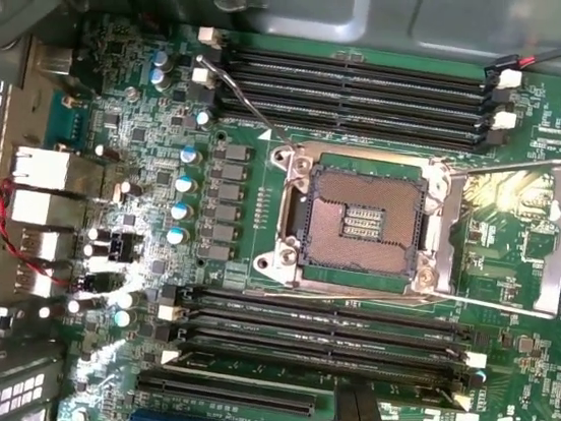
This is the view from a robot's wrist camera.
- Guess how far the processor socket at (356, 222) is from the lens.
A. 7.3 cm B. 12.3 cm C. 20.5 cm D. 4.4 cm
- C
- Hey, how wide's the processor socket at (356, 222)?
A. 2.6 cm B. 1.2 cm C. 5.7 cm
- C
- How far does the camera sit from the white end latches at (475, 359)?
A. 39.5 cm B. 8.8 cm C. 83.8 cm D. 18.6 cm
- D
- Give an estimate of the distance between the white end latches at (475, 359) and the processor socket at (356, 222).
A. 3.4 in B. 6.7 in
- A
